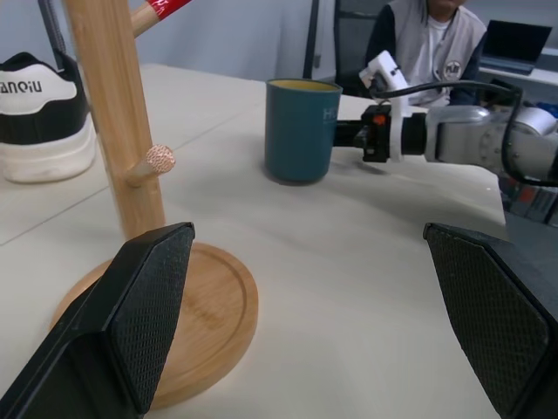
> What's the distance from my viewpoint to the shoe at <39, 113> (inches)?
The shoe at <39, 113> sits about 13 inches away.
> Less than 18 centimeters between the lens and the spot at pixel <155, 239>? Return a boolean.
true
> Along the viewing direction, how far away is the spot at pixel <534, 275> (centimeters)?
Maybe 7 centimeters.
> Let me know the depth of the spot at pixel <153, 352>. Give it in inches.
Around 3 inches.
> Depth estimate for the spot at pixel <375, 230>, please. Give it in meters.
It's about 0.32 meters away.
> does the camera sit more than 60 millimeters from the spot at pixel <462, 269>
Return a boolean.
true
